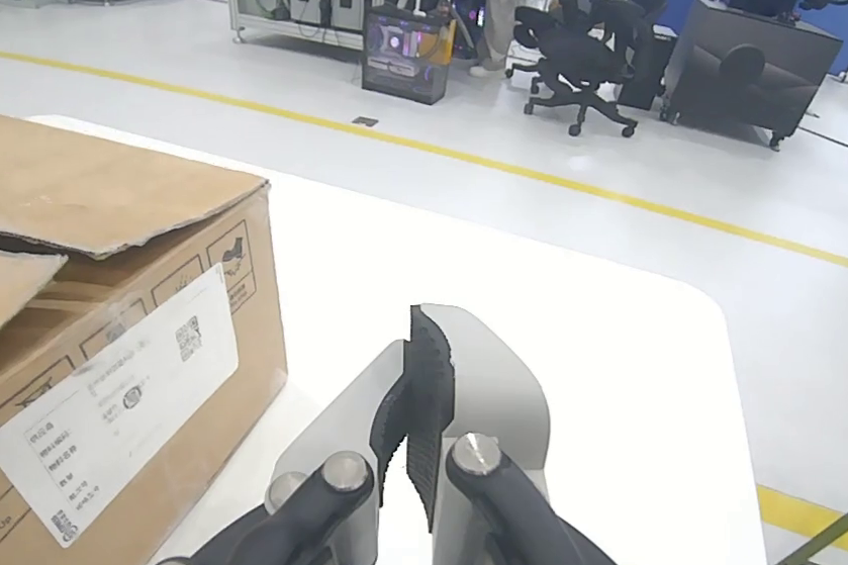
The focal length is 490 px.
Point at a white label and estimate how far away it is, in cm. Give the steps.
Location: (111, 404)
Endpoints: (22, 496), (234, 332)
Size in pixels = sqrt((234 - 22)**2 + (496 - 332)**2) = 268 px
Actual size ~ 12.4 cm
Depth = focal length * actual size / size in pixels = 490 * 12.4 / 268 = 22.7 cm
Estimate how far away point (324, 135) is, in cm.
241.2
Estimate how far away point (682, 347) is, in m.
0.470
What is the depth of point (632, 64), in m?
2.860
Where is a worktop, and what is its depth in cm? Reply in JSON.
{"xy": [596, 355], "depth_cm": 44.9}
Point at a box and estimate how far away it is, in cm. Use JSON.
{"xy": [21, 334], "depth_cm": 17.3}
